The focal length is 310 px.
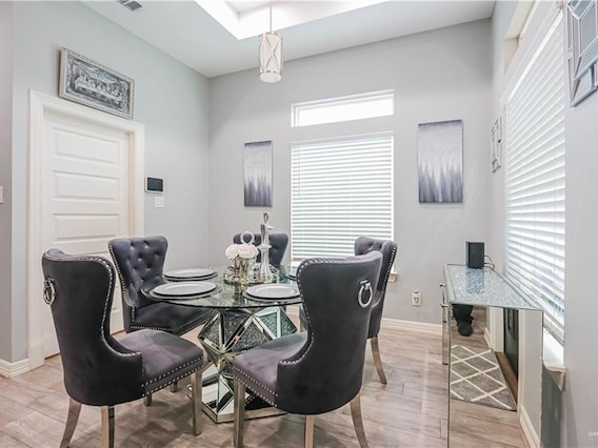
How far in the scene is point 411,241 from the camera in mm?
3196

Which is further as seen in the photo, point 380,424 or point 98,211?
point 98,211

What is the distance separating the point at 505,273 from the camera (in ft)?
7.49

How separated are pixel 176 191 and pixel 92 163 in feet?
3.17

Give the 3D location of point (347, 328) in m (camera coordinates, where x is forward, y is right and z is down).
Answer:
(1.24, 0.20, 0.42)

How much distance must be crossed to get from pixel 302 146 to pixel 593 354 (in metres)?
3.17

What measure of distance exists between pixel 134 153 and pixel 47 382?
2.14 meters

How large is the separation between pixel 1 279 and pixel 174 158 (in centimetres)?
196

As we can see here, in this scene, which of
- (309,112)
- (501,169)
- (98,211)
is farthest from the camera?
(309,112)

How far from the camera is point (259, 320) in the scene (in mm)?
1968

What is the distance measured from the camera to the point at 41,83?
8.33 feet

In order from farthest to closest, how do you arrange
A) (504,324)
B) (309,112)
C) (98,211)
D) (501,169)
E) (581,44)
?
(309,112), (98,211), (501,169), (504,324), (581,44)

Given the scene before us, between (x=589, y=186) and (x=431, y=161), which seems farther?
(x=431, y=161)

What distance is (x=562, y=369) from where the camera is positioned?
48.2 inches

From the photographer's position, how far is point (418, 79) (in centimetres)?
315

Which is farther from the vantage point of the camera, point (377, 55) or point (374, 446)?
point (377, 55)

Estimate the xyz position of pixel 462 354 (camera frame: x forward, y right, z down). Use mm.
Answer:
(1538, 824, 658)

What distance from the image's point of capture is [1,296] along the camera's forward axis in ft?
8.05

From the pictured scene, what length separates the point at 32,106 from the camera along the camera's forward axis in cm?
247

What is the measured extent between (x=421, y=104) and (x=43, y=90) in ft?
10.9

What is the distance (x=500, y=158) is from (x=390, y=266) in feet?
4.23

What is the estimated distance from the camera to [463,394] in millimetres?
1560

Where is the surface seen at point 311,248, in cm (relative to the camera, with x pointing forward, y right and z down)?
(373, 15, 30)
